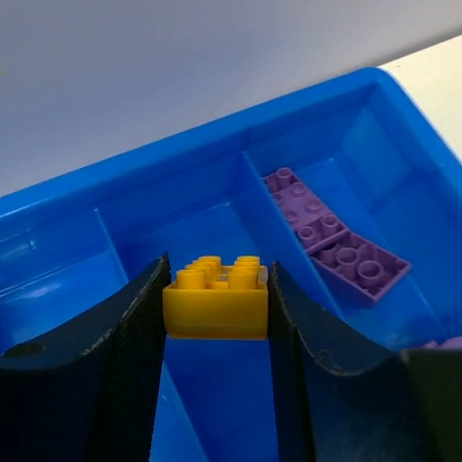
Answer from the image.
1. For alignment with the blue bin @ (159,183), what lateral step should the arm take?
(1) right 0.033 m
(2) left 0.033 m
(2) left 0.033 m
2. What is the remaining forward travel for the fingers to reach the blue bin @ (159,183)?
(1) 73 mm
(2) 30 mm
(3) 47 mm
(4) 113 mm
(1) 73 mm
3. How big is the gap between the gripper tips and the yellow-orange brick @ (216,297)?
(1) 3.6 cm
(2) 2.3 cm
(2) 2.3 cm
